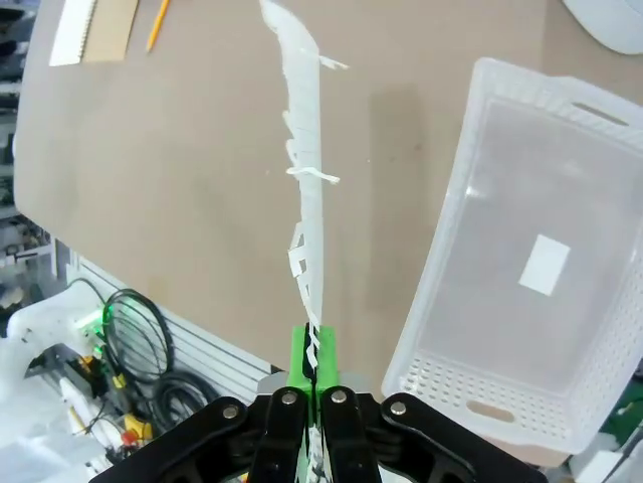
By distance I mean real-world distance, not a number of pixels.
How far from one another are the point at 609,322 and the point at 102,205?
693 millimetres

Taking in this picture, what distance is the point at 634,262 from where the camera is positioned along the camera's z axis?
0.826 feet

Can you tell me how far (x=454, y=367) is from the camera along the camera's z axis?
0.35m

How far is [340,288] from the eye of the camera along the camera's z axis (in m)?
0.38

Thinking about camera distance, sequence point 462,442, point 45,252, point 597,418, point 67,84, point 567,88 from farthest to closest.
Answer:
1. point 45,252
2. point 67,84
3. point 597,418
4. point 567,88
5. point 462,442

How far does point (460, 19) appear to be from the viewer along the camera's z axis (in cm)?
27.2

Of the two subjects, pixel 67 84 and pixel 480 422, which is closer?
pixel 480 422

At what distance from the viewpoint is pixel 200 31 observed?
14.84 inches

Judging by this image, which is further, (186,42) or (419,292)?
(186,42)

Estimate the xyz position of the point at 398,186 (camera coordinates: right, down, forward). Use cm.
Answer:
(7.2, -6.1, 33.4)

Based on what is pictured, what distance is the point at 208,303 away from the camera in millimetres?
462

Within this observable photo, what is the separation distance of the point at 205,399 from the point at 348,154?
1.984ft

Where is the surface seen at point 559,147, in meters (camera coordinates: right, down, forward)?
(0.209, -0.091, 0.265)

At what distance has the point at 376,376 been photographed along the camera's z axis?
39.0cm

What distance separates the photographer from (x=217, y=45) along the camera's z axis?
0.37 metres

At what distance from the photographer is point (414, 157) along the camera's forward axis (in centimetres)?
32.2

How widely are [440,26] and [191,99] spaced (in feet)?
0.97

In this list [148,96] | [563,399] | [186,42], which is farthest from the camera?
[148,96]

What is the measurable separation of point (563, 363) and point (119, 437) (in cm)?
108.8

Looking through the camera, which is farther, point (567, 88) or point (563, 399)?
point (563, 399)

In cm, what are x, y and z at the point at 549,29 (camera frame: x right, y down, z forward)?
(20.7, -20.1, 24.1)

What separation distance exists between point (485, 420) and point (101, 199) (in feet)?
1.97

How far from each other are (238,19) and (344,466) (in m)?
0.43
